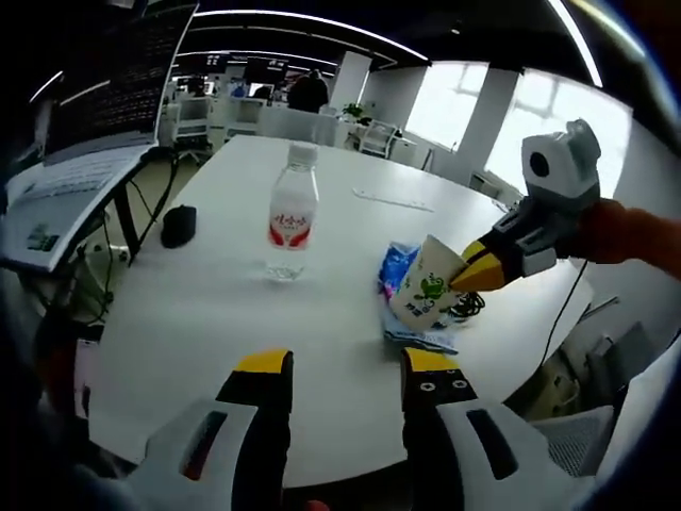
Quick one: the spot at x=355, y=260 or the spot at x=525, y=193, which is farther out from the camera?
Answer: the spot at x=525, y=193
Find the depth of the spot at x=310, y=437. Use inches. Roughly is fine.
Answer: ~6in
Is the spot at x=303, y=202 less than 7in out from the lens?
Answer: no
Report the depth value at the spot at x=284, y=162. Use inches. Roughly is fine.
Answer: ~27in
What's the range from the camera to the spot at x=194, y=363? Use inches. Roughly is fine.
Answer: ~6in
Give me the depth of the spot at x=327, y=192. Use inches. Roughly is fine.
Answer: ~22in
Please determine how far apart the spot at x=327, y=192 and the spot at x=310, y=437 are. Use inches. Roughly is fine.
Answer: ~21in
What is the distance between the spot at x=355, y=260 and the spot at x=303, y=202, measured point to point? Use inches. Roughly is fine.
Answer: ~7in
